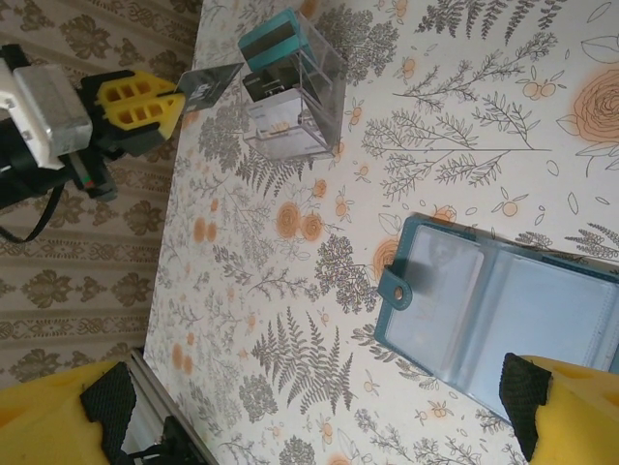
hey which is further back, the card holder located at column 504, row 310 or point column 174, row 407
Answer in a sentence.
=> My answer is point column 174, row 407.
hey which is further back, point column 443, row 299 or point column 385, row 156
Answer in a sentence.
=> My answer is point column 385, row 156.
hey which is further back, the thin grey card located at column 207, row 86 or point column 566, row 230
Answer in a sentence.
=> My answer is the thin grey card located at column 207, row 86.
hey which is further back, point column 129, row 350 or point column 296, row 43
Answer in a sentence.
=> My answer is point column 129, row 350.
Distance, the thin grey card located at column 207, row 86 to point column 296, row 43 (centimeters)? A rough figure will do. Tell me briefly.
=> Just about 9 cm.
Compute the depth of point column 1, row 243 in camera coordinates. (Unit: centimeters) A rough figure will do. Tell me briefly.
=> 59 cm or so.
I'd like to know the distance between the card holder located at column 504, row 310 and point column 1, row 243. (Unit: centimeters) A rough figure will do. Answer in a sentence.
=> I'd say 71 cm.
